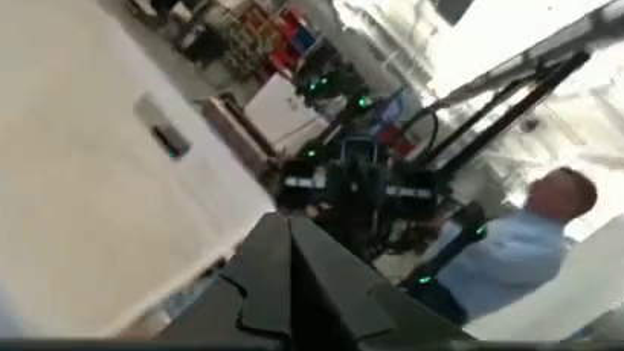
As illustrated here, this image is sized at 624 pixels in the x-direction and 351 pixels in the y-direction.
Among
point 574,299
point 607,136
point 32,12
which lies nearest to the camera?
point 32,12

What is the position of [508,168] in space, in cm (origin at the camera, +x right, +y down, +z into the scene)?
(163.4, -6.3, 440.9)

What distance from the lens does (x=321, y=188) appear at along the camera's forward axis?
61.2cm

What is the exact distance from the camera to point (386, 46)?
494.8cm

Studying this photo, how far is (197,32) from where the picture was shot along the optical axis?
16.043 feet

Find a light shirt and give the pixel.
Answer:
[511, 251]

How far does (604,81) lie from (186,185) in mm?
3983

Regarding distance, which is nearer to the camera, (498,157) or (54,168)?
(54,168)

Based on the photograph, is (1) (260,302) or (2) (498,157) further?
(2) (498,157)

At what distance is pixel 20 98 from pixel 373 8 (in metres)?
4.704

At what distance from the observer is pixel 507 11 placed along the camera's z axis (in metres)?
3.915

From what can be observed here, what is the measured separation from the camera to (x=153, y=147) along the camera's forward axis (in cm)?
52.3

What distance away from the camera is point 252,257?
82 millimetres

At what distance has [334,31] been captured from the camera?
4937mm

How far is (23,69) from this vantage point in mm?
479

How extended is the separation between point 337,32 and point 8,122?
466.1 centimetres

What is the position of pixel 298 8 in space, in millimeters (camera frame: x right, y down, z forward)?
(-148, -1670, 4896)

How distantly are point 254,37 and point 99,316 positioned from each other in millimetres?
4726
